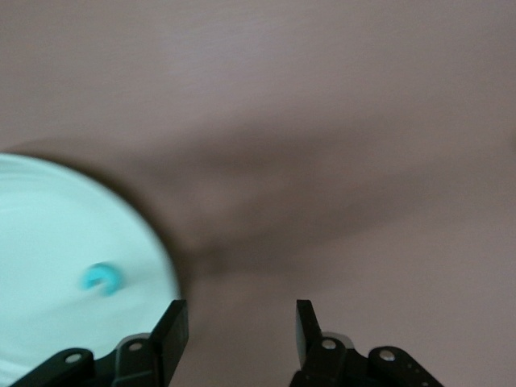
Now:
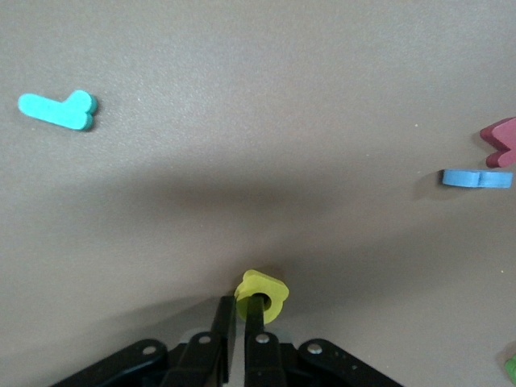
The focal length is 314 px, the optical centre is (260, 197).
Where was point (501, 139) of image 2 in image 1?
out of view
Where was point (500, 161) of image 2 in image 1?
out of view
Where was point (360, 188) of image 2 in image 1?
out of view
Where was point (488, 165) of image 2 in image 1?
out of view
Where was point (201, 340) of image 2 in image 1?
on the gripper
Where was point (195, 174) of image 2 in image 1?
out of view
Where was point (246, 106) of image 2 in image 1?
out of view
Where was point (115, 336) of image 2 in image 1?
[462, 144]
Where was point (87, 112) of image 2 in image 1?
out of view
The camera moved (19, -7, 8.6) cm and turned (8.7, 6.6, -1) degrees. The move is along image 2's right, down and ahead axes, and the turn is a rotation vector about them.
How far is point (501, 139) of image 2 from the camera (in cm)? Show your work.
Match in image 1: out of view, so can't triangulate
Estimated depth ≈ 17.2 cm
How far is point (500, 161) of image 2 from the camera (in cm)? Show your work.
Match in image 1: out of view, so can't triangulate
Estimated depth ≈ 17.4 cm
